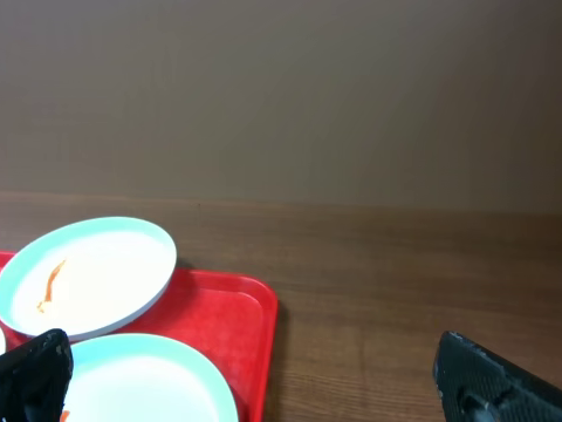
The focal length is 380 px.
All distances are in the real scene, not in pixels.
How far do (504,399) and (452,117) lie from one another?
1.804 feet

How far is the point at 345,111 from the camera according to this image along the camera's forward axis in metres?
0.56

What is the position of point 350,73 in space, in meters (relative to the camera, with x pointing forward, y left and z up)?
(0.533, -0.096, 0.191)

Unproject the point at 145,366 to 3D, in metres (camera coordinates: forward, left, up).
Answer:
(0.304, 0.111, -0.128)

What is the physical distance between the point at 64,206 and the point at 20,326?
0.29m

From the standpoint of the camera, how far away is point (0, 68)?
0.54m

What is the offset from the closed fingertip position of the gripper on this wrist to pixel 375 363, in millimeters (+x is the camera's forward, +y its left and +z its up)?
(235, -87, -96)

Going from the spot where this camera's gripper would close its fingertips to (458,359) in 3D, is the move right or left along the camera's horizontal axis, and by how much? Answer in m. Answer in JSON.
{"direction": "right", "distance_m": 0.047}

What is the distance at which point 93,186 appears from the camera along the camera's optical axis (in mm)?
625

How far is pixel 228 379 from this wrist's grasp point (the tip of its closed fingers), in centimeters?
23.7

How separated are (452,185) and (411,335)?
1.043ft

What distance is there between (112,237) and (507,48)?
22.11 inches

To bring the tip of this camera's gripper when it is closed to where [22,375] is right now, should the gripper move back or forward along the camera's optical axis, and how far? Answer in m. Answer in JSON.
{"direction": "back", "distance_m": 0.023}

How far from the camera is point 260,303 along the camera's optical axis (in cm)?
38.9

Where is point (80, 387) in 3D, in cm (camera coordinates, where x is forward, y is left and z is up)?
(28.6, 15.8, -13.8)

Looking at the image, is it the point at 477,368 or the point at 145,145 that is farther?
the point at 145,145

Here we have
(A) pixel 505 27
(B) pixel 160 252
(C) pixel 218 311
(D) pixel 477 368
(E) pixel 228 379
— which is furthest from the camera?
(A) pixel 505 27

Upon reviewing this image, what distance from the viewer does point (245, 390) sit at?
11.70 inches

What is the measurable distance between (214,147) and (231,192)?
0.08 meters

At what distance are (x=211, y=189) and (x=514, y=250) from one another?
43.9cm

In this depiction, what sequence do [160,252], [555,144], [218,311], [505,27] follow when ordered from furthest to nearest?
[555,144] → [505,27] → [160,252] → [218,311]

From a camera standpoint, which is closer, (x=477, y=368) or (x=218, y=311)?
(x=477, y=368)

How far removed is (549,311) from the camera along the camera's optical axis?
40.6cm

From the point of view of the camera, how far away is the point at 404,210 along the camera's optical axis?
0.61 metres

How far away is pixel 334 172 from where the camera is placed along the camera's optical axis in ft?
1.97

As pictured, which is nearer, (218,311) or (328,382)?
(328,382)

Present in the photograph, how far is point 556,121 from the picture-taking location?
21.83 inches
